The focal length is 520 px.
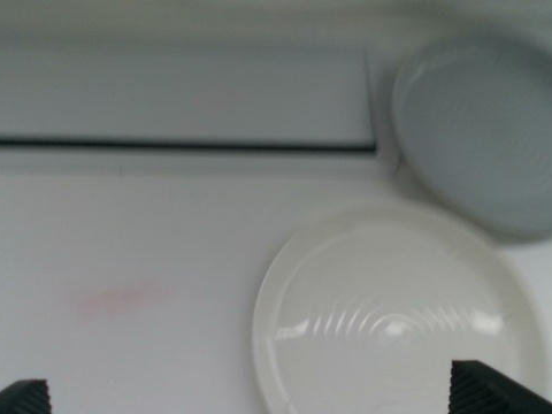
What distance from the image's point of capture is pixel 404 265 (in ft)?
1.200

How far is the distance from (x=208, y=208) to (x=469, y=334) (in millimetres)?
197

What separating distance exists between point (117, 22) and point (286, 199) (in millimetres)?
209

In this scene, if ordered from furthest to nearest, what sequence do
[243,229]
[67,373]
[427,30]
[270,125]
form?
[427,30], [270,125], [243,229], [67,373]

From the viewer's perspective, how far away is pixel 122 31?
0.429m

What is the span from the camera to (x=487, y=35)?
0.447 meters

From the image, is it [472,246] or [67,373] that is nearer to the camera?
[67,373]

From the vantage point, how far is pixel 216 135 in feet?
1.301

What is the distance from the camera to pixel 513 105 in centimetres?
43.0

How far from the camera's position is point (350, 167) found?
0.395 meters

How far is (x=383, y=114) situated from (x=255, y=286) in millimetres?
174

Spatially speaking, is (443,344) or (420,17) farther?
(420,17)

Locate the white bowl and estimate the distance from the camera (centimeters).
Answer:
[399, 316], 35.2 centimeters

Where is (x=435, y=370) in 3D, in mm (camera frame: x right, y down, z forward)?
(103, 106, 340)

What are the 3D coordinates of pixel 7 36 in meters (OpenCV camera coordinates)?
(-0.216, -0.138, 0.420)

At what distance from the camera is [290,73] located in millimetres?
424

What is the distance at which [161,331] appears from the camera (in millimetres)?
335

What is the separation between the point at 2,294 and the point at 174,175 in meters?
0.137
